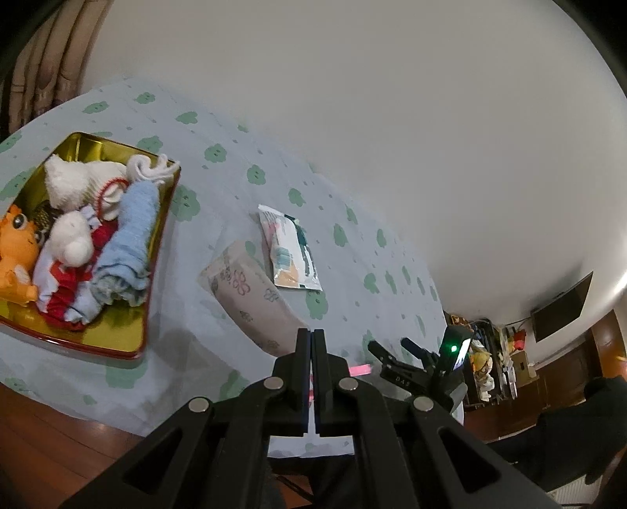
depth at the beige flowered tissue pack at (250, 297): 15.0 centimeters.
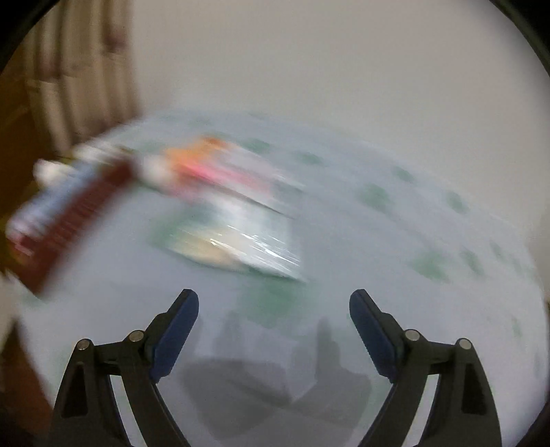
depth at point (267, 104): 50.6 centimeters.
